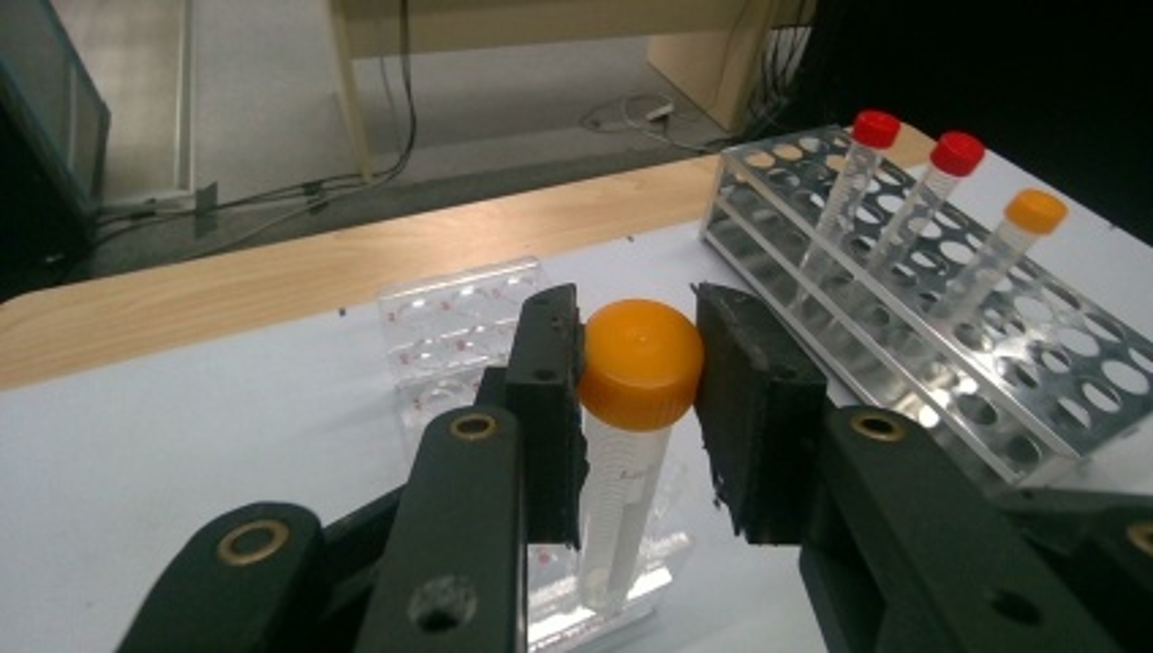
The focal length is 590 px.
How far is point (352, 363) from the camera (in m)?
0.33
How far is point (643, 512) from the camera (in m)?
0.13
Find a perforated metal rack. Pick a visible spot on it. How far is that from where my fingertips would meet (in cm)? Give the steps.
Where the fingertips would meet: at (628, 337), depth ~ 11.2 cm
Perforated metal rack: at (1023, 382), depth ~ 26.1 cm
Forward = object depth - fingertip depth = 26.1 - 11.2 = 14.9 cm
Right of the fingertips ~ 19.0 cm
Down from the fingertips ~ 2.3 cm
Distance = sqrt(forward**2 + right**2 + down**2) = sqrt(14.9**2 + 19.0**2 + 2.3**2) = 24.3 cm
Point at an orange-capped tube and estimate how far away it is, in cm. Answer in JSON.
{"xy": [643, 338], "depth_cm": 10.2}
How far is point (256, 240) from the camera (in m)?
1.41
